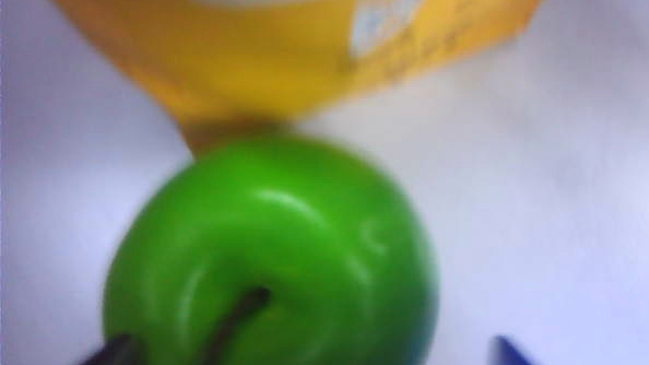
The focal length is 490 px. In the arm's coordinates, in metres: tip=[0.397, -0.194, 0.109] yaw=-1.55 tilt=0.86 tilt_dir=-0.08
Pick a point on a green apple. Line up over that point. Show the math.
Green apple: at (273, 269)
Going straight down, the gripper lands at: (310, 342)
Offset right in the image ≈ -0.008 m
Offset up in the image ≈ 0.012 m
Image right, in the arm's axes = (cos(yaw), sin(yaw)) = (cos(-1.55), sin(-1.55)) = (0.021, -1.000)
Image up, in the arm's axes = (-sin(yaw), cos(yaw)) = (1.000, 0.021)
Move = offset right * image right + offset up * image up = -0.008 * (0.021, -1.000) + 0.012 * (1.000, 0.021) = (0.012, 0.008) m
Goal = tip + move = (0.397, -0.194) + (0.012, 0.008) = (0.409, -0.186) m
Length of the move = sqrt(0.012^2 + 0.008^2) = 0.014 m
Lined up to begin with (within 0.02 m)? 0.014 < 0.02, so yes
